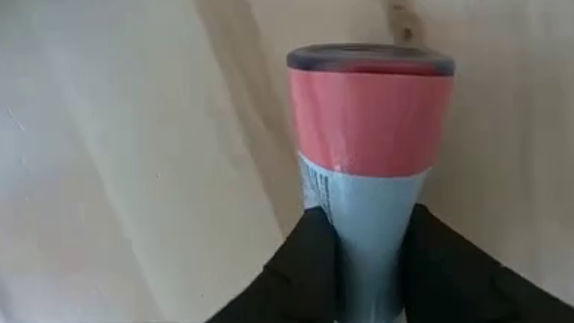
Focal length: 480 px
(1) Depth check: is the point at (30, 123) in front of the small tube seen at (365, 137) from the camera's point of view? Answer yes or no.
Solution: no
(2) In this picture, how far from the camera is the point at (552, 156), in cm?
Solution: The camera is 10.2 cm from the point at (552, 156).
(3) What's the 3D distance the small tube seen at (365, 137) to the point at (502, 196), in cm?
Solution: The distance is about 5.3 cm.
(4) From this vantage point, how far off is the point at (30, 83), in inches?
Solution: The camera is 5.0 in from the point at (30, 83).
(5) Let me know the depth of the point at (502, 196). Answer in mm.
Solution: The point at (502, 196) sits about 107 mm away.
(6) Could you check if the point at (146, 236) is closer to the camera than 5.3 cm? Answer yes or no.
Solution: no
